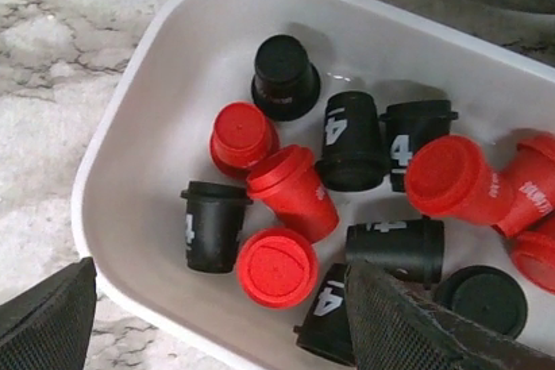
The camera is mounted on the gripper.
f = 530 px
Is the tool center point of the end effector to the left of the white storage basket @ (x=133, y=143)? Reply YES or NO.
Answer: NO
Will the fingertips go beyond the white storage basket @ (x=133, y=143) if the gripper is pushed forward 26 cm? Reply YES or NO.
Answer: YES
